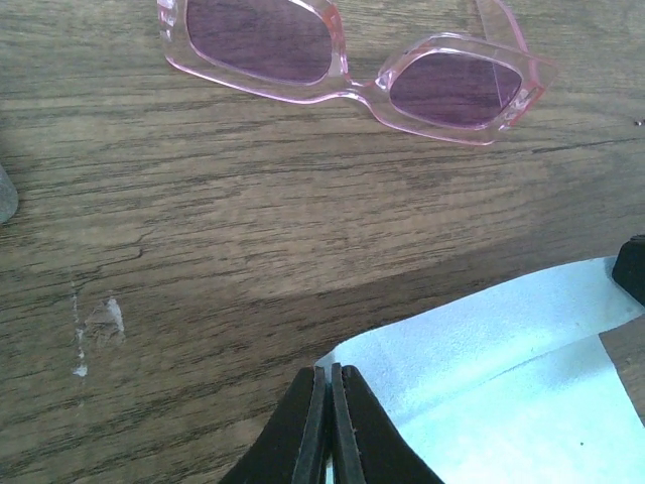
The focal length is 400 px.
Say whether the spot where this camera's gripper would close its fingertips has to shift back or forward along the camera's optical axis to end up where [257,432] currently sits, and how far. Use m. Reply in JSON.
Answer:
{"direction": "forward", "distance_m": 0.027}

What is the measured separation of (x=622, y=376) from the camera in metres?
0.166

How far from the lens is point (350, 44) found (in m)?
0.176

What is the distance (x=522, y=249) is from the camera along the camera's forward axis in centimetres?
17.0

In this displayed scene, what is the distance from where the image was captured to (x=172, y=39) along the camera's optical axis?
14.2 centimetres

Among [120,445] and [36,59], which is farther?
[36,59]

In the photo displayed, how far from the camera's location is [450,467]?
0.132 meters

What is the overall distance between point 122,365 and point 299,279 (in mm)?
61

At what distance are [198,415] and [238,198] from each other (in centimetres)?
7.3

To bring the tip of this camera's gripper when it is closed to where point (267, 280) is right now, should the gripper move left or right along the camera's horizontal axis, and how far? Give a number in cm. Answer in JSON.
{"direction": "left", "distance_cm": 2.1}

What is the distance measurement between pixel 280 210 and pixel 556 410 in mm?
129

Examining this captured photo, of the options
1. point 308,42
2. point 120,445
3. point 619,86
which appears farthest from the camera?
point 619,86

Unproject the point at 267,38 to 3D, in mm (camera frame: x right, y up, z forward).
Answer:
(-25, 87, 165)

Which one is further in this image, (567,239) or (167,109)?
(567,239)

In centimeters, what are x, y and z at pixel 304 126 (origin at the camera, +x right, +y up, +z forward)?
(-0.9, 4.7, 15.7)

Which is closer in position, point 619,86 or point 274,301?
point 274,301

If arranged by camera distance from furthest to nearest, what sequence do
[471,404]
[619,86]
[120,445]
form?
[619,86] → [471,404] → [120,445]

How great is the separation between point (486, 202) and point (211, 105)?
12.1 cm

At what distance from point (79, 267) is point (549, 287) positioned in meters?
0.155

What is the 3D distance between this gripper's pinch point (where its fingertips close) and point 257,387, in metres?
0.040

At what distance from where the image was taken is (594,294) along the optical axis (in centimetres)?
13.8

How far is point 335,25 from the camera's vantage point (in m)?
0.128

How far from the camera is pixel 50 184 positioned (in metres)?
0.126

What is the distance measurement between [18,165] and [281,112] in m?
0.091

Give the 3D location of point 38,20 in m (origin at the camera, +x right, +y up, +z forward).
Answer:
(-0.103, 0.080, 0.140)

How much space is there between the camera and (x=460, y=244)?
162 millimetres

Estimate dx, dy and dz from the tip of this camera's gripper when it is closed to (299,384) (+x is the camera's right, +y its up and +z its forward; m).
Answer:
(-0.006, 0.007, -0.015)
